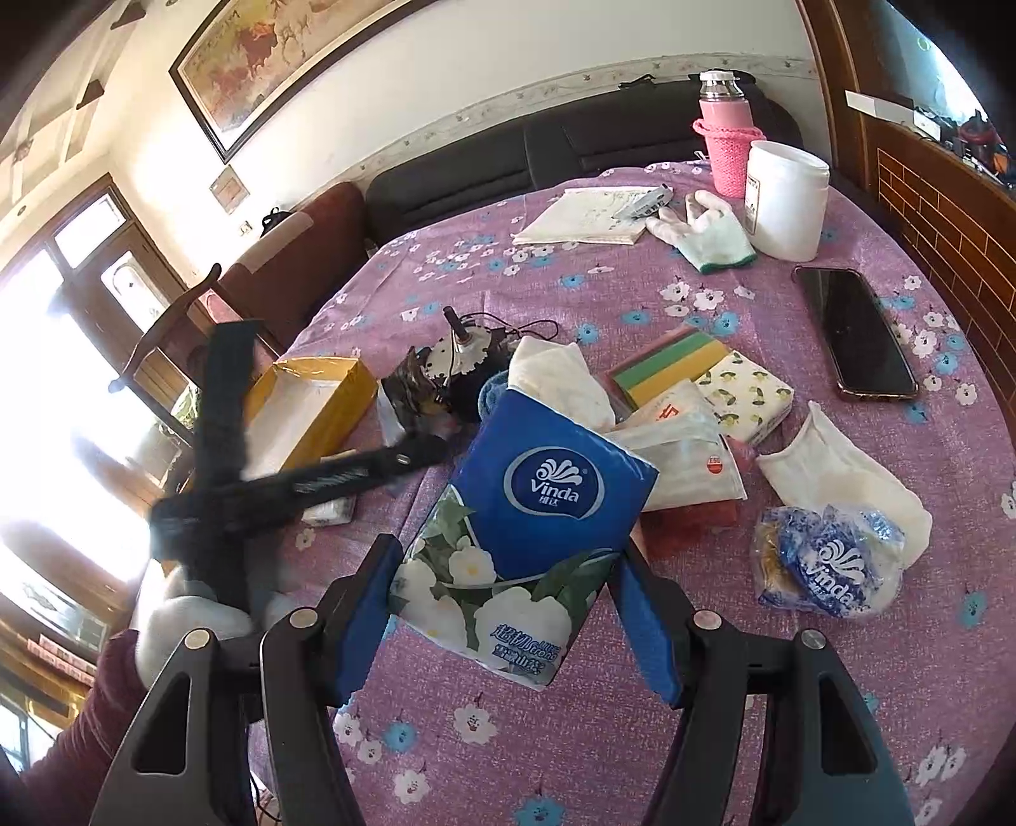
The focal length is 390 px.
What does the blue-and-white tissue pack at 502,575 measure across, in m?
0.050 m.
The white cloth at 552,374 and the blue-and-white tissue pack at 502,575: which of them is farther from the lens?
The white cloth.
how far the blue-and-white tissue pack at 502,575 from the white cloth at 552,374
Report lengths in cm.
12.5 cm.
